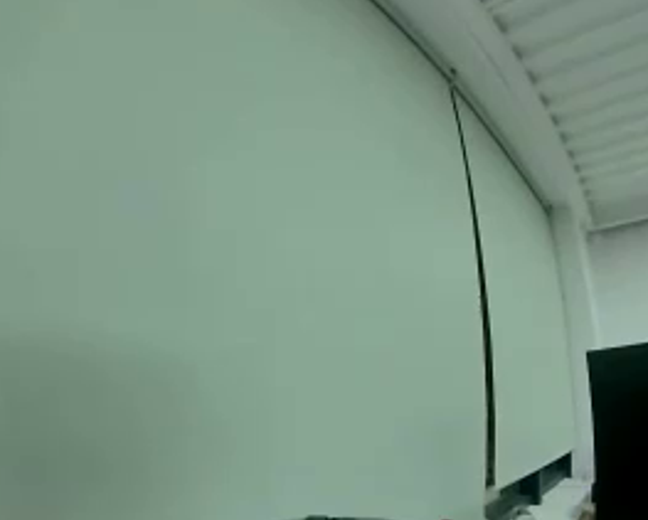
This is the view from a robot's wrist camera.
For the surface at 587,260 versus the wall located at 121,287, the deeper object is the surface at 587,260.
By my estimate, the surface at 129,213 is 53.1 centimetres from the camera.
The camera sees the surface at 306,351 at a depth of 70.0 centimetres.
The surface at 454,434 sits deeper in the scene than the surface at 40,476, by 68.6 centimetres.
The camera is separated from the surface at 612,60 by 193.4 centimetres.
A straight line from the wall located at 121,287 to the surface at 405,38 would be 167.5 centimetres long.
Along the camera's viewing axis, the surface at 405,38 is 162.2 centimetres out.
